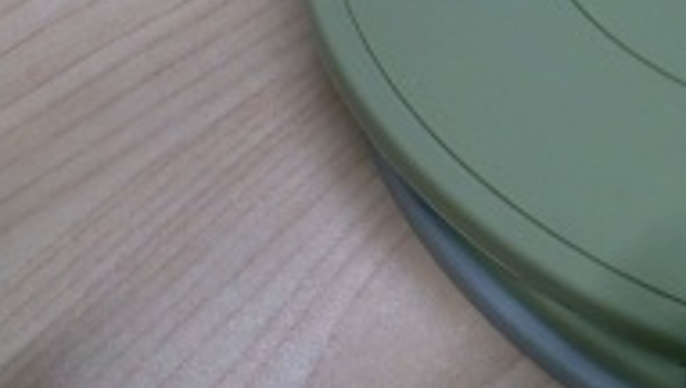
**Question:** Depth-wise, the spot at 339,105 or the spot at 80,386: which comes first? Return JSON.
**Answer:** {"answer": "spot at 80,386"}

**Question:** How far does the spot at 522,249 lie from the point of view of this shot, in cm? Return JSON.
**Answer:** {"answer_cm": 11.0}

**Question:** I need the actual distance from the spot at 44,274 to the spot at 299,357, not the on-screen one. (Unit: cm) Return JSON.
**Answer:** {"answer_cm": 4.0}

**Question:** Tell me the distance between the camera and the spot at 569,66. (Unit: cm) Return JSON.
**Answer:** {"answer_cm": 11.1}

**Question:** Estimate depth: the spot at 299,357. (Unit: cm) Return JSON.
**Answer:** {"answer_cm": 11.0}

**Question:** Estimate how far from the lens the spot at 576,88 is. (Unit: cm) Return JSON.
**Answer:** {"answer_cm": 11.0}

